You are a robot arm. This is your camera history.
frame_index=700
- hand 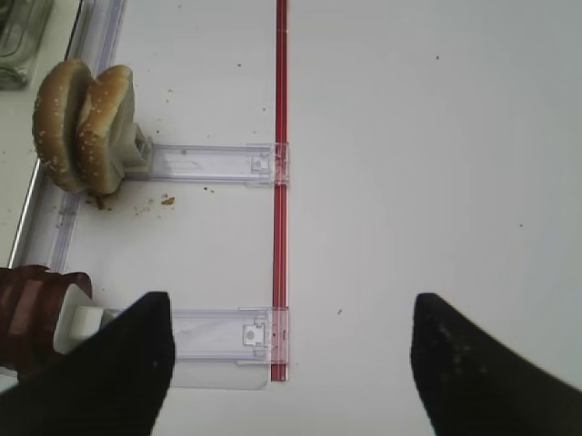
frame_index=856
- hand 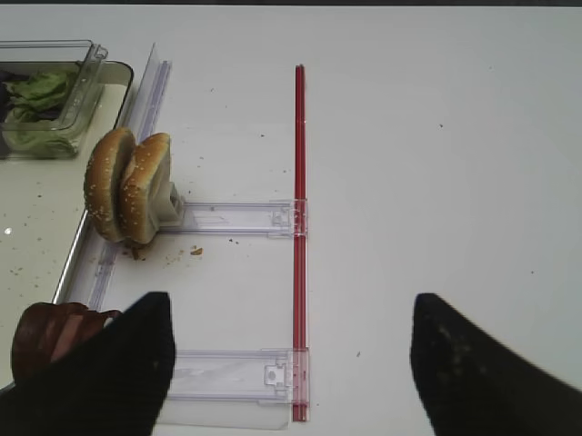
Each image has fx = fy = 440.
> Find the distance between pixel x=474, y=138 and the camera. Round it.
roughly 19 in
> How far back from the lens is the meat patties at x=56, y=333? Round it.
roughly 11 in
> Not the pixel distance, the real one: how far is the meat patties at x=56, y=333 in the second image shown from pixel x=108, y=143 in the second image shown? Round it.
roughly 5 in
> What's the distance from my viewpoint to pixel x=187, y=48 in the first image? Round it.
roughly 17 in
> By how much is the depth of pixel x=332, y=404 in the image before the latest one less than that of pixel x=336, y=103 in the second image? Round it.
8 in
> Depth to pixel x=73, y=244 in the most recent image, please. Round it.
roughly 15 in
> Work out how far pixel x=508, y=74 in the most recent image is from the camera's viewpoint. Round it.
roughly 21 in
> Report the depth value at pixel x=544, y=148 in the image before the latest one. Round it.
roughly 16 in
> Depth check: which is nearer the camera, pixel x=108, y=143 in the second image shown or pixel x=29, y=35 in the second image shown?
pixel x=108, y=143 in the second image shown
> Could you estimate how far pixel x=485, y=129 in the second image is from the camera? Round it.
roughly 19 in
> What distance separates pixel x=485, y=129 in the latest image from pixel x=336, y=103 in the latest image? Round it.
roughly 6 in
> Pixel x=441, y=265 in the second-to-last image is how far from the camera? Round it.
roughly 14 in
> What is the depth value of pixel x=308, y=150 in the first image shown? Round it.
roughly 15 in
